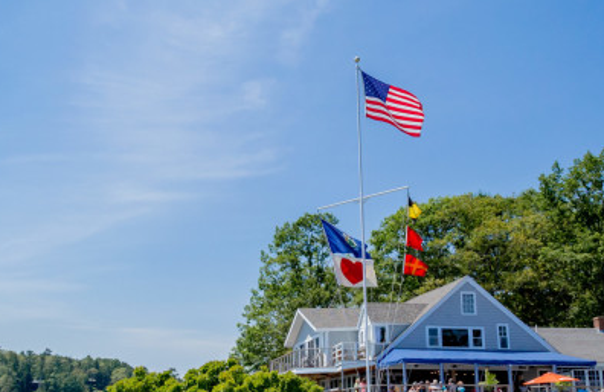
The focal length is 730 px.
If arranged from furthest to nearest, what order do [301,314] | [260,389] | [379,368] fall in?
[301,314]
[379,368]
[260,389]

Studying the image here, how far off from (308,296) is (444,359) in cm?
2033

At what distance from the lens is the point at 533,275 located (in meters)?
52.5

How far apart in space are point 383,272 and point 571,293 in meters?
13.4

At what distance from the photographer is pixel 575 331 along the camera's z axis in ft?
146

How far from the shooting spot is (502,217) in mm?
58281

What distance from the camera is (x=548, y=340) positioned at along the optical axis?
41.9 meters

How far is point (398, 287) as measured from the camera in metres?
51.7

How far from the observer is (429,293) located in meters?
42.6

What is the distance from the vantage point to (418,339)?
37.7 metres

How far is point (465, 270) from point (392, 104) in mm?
37859

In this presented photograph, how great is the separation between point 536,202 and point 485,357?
2848 cm

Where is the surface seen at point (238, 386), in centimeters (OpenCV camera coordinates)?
(-134, 404, 1506)

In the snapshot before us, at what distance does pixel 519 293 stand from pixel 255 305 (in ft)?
64.4

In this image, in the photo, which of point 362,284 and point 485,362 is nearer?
point 362,284

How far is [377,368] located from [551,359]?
9.58 m

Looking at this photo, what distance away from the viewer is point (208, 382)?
52.7 ft

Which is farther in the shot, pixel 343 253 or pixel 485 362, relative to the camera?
pixel 485 362

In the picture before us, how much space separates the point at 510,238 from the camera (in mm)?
53173

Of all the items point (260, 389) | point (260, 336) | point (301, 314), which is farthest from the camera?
point (260, 336)

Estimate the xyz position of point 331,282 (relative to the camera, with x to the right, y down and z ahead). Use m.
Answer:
(2.19, 6.62, 54.65)

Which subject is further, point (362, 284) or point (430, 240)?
point (430, 240)

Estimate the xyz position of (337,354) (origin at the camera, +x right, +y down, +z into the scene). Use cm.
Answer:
(186, 840, 3803)
